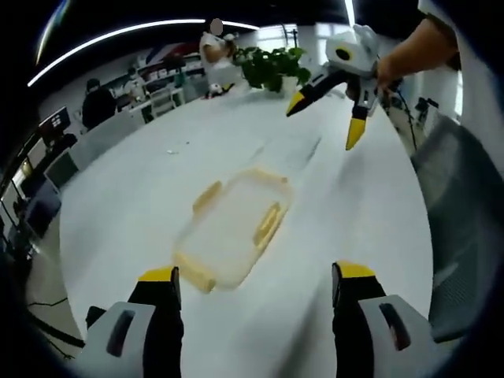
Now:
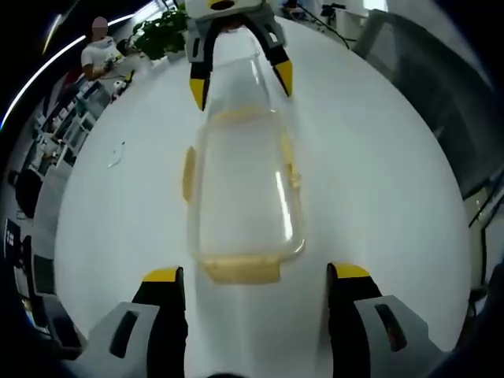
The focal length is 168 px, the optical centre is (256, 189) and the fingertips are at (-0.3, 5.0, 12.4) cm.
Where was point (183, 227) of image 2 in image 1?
[181, 227]
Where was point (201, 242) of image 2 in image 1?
[184, 243]
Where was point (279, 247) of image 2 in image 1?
[223, 274]
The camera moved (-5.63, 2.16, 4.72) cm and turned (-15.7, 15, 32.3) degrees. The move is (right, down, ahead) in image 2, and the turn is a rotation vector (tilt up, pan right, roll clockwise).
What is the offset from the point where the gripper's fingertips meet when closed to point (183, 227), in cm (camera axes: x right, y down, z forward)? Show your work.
Same point in image 1: (181, 227)
Lens distortion: small
Corrected for the turn = (181, 227) rotated by (15.7, -15, -32.3) degrees = (153, 234)
Shift in x = 153 − 183 = -30 px
Pixels from centre = 153 − 256 = -103 px
Depth = (focal length × move right − pixels from centre × move ahead) / shift = (168 × (-5.63) − (-103) × 4.72) / (-30) = (-945.84 − (-486.16)) / (-30) = -459.68 / (-30) = 15.3 cm
Right of the camera ≈ -7.2 cm
Down from the camera ≈ 3.7 cm
Offset = (right, down, depth) − fingertips = (-7.2, 3.7, 15.3) − (-0.3, 5.0, 12.4) = (-6.9, -1.3, 2.9) cm
Is that point where the fingertips would close? no
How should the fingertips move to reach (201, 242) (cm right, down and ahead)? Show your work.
Same point in image 1: (184, 243)
Lens distortion: small
Corrected for the turn = (184, 243) rotated by (15.7, -15, -32.3) degrees = (167, 244)
Shift in x = 167 − 201 = -34 px
Pixels from centre = 167 − 256 = -89 px
Depth = (focal length × move right − pixels from centre × move ahead) / shift = (168 × (-5.63) − (-89) × 4.72) / (-34) = (-945.84 − (-420.08)) / (-34) = -525.76 / (-34) = 15.5 cm
Right of the camera ≈ -5.4 cm
Down from the camera ≈ 5.2 cm
Offset = (right, down, depth) − fingertips = (-5.4, 5.2, 15.5) − (-0.3, 5.0, 12.4) = (-5.1, 0.2, 3.1) cm
Is that point where the fingertips would close? no
